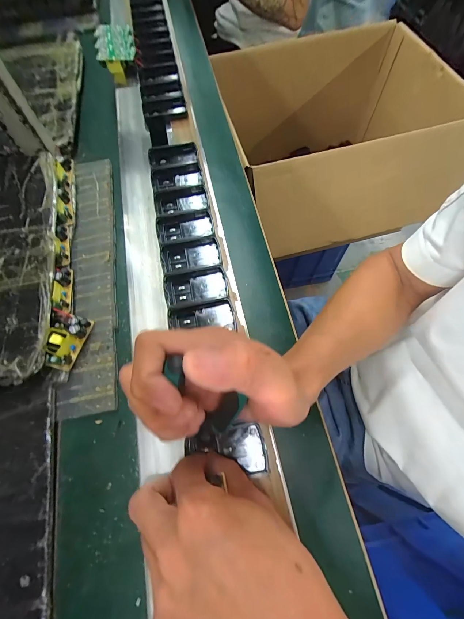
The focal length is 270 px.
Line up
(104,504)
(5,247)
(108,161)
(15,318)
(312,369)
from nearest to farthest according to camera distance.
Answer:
(312,369) < (104,504) < (15,318) < (5,247) < (108,161)

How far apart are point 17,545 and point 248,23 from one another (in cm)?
118.8

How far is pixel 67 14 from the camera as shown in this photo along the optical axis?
0.652 m

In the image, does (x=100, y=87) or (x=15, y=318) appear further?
(x=100, y=87)

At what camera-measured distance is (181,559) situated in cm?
14.3

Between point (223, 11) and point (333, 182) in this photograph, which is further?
point (223, 11)

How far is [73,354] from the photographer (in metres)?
0.319

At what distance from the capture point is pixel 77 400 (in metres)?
0.310

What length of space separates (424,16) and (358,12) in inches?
11.57

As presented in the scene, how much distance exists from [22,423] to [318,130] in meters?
1.072

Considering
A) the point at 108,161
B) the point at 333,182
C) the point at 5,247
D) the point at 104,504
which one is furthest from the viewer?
the point at 333,182

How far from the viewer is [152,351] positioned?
147 mm

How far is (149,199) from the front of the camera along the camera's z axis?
0.358 m

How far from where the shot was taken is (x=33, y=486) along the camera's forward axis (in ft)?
0.886

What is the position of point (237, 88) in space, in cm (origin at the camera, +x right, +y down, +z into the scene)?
(1.5, -57.9, 70.8)

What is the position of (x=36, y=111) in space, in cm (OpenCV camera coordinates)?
(-35.3, -35.7, 48.9)

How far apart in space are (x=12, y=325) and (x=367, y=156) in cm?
61.8

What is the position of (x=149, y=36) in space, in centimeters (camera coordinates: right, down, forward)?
(-15.5, -51.0, 50.6)

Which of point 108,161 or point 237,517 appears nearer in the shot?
point 237,517

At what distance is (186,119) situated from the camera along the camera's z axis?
422 mm

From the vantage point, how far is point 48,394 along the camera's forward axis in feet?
0.995

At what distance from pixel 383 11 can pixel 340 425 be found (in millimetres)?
1868

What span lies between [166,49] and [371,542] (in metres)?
1.001
